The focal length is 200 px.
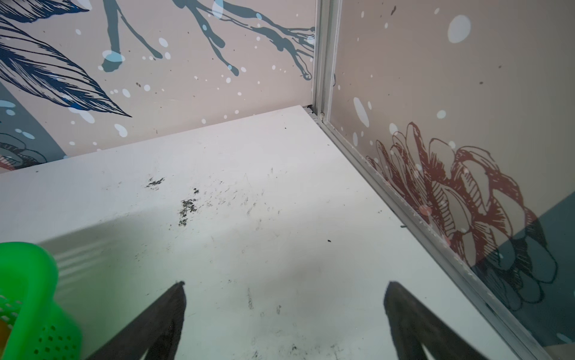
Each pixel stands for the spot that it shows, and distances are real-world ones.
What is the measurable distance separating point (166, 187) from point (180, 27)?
0.886ft

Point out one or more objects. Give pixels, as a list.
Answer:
- green basket (30, 280)

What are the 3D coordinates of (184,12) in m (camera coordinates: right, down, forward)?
(-0.179, -0.271, 0.353)

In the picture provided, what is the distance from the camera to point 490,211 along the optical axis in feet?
0.77

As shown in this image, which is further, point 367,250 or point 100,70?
point 100,70

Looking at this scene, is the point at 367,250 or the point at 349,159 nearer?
the point at 367,250

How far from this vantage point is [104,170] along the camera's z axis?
37.4 centimetres

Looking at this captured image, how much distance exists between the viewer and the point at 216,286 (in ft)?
0.76

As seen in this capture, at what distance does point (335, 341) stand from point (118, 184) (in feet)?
1.30

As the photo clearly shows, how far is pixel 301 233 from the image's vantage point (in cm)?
27.4

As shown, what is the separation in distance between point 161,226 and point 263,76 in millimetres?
354

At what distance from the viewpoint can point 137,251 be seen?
26.4cm

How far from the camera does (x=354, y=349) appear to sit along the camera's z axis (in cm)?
19.1

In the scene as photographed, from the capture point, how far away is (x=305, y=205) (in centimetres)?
30.5

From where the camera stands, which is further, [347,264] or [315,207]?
[315,207]

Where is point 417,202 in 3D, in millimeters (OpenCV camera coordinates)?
(220, 39, 338)

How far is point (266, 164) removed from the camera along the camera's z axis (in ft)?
1.22

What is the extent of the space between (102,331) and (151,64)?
0.39m
